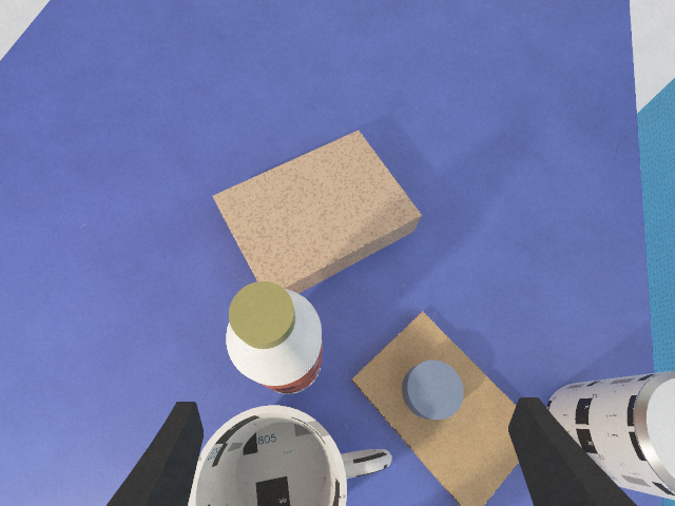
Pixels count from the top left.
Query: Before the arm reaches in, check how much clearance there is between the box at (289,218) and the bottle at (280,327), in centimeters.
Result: Roughly 2 centimetres.
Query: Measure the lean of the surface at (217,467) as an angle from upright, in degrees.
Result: Roughly 5 deg.
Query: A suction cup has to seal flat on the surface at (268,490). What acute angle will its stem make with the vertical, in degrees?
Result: Roughly 0 deg.
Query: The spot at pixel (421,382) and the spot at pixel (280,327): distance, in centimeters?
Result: Roughly 17 centimetres.
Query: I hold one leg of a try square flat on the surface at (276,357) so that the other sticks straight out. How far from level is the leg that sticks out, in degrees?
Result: Roughly 23 deg.
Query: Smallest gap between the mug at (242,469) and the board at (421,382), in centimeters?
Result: Roughly 3 centimetres.
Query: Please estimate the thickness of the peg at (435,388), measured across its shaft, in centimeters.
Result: Roughly 4 centimetres.
